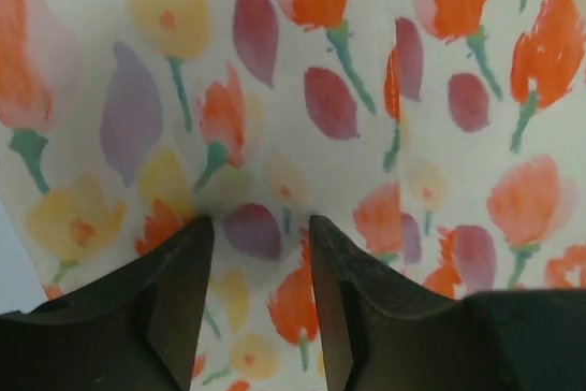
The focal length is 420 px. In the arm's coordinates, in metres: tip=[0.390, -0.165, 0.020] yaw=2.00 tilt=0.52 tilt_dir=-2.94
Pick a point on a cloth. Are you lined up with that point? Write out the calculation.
Cloth: pixel (396, 74)
Where the gripper would land: (259, 218)
Gap right in the picture ≈ 0.044 m
Gap up in the picture ≈ 0.050 m
Picture right, in the arm's axes = (cos(yaw), sin(yaw)) = (cos(2.00), sin(2.00)) = (-0.416, 0.909)
Picture up, in the arm's axes = (-sin(yaw), cos(yaw)) = (-0.909, -0.416)
Move = gap right × picture right + gap up × picture up = 0.044 × (-0.416, 0.909) + 0.050 × (-0.909, -0.416) = (-0.064, 0.019) m
New position = tip + move = (0.390, -0.165) + (-0.064, 0.019) = (0.326, -0.146) m
Length of the move = √((-0.064)² + 0.019²) = 0.067 m
Lined up (within 0.02 m)? 0.067 ≥ 0.02, so no
